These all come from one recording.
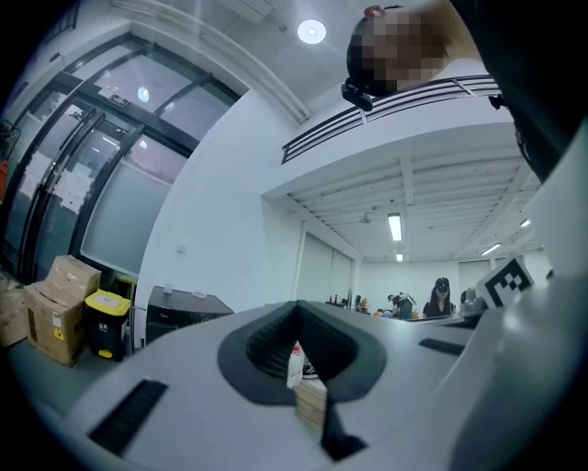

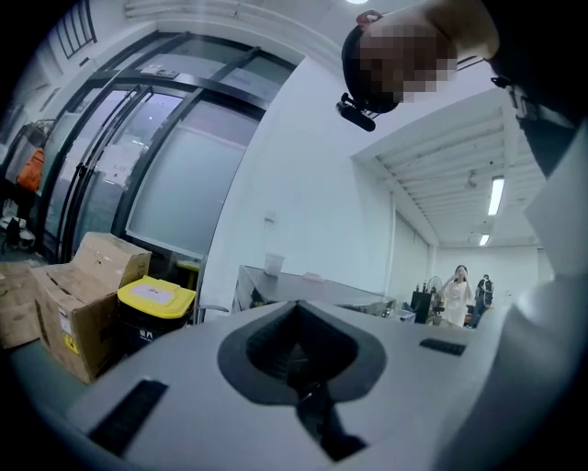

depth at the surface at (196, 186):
1.09 m.
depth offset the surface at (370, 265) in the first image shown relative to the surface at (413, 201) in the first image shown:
3.80 m.
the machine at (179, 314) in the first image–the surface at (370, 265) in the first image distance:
6.27 m.
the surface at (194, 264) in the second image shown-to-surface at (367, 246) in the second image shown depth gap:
0.27 m.
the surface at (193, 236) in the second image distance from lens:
1.07 m.
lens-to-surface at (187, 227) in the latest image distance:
1.05 m.
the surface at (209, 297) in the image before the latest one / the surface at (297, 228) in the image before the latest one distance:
1.95 m.
